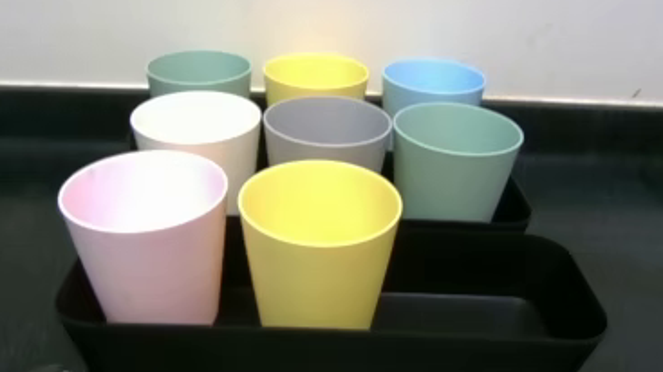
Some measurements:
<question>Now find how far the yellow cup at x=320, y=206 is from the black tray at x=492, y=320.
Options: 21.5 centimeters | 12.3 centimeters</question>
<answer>12.3 centimeters</answer>
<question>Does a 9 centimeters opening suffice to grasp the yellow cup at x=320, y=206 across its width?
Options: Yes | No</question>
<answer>Yes</answer>
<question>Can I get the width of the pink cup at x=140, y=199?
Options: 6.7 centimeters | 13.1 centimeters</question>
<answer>6.7 centimeters</answer>
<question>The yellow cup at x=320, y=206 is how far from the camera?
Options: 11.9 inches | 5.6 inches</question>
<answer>11.9 inches</answer>
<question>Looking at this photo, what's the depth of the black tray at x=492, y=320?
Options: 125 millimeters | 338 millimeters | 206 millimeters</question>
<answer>338 millimeters</answer>
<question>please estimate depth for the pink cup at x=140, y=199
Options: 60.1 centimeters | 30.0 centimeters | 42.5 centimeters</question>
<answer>30.0 centimeters</answer>
